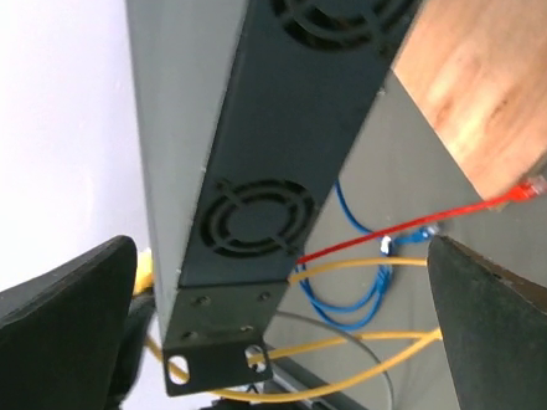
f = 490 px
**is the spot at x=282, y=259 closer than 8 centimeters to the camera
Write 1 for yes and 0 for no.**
0

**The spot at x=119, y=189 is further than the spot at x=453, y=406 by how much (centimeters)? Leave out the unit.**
48.0

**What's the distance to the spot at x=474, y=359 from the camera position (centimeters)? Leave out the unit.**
11.3

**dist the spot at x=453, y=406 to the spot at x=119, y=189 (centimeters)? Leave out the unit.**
70.0

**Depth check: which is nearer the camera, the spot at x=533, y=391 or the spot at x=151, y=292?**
spot at x=533, y=391

